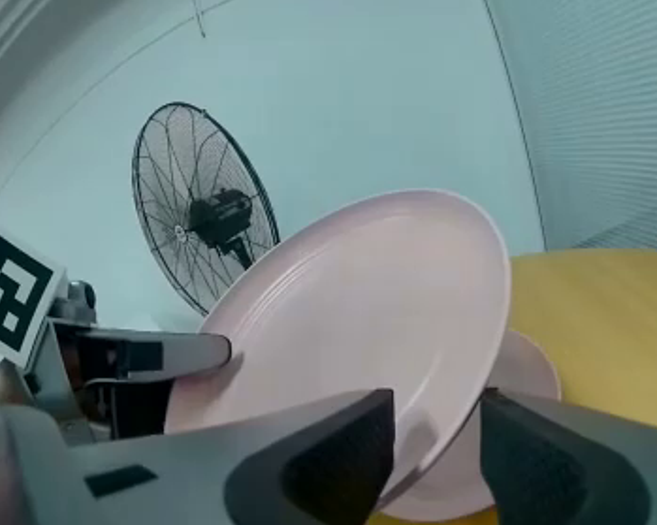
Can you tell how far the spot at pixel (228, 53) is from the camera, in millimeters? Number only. 1340
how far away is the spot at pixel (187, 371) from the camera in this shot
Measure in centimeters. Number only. 19.5
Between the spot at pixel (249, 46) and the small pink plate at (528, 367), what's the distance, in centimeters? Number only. 172.5
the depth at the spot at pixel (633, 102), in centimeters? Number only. 39.4
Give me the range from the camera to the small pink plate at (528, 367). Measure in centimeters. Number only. 23.6
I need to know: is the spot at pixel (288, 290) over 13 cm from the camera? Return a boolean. True
